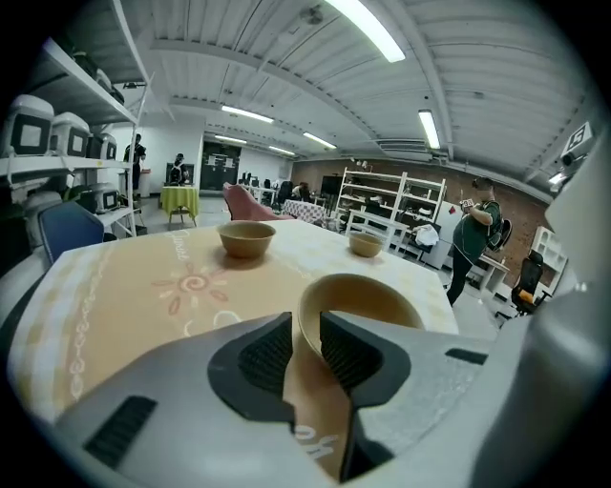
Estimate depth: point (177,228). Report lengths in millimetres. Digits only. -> 2038
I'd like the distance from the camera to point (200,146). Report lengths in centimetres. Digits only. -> 339.5
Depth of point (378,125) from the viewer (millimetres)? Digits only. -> 2656
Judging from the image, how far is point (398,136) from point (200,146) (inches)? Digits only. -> 225.2
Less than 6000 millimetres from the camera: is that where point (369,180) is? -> yes
